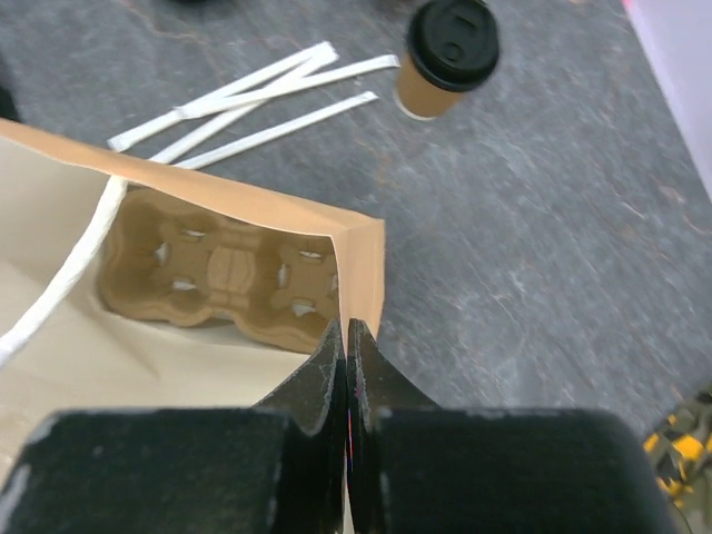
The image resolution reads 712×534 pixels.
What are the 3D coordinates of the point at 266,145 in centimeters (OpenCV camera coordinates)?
(-8.7, -12.3, 43.4)

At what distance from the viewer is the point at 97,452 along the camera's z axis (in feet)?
0.104

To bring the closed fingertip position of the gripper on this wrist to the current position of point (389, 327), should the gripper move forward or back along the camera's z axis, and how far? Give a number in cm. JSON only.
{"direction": "forward", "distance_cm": 28.5}

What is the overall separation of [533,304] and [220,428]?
0.484 metres

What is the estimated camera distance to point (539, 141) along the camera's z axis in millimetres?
501

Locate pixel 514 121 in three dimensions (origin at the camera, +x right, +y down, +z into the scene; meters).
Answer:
(0.185, -0.168, 0.498)

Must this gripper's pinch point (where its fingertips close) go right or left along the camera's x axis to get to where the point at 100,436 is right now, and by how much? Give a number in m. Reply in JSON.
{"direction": "left", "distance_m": 0.017}

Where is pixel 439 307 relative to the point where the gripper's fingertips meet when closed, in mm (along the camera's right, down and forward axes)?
(90, 20, 299)

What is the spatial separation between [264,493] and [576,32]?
656mm

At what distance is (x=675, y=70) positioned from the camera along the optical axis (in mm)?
542

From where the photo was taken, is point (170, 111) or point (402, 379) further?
point (170, 111)

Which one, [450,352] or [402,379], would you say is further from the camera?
[450,352]

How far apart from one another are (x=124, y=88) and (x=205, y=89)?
0.245ft

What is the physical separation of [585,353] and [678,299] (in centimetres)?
14.6

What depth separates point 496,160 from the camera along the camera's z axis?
1.594ft

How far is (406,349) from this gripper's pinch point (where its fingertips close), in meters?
0.297

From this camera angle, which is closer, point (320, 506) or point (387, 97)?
point (320, 506)

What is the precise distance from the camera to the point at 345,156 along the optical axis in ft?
1.474

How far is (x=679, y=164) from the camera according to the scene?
1.772 ft

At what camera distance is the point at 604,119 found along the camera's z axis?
52.6 centimetres

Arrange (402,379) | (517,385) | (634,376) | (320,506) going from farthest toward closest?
1. (634,376)
2. (517,385)
3. (402,379)
4. (320,506)

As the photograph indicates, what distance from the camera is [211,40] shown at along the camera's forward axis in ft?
1.433

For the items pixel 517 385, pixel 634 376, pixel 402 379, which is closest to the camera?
pixel 402 379

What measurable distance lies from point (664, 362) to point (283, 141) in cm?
49.3

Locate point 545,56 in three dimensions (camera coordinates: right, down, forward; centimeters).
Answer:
(23.1, -25.6, 52.0)

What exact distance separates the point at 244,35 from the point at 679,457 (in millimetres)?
651

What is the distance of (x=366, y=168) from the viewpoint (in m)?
0.452
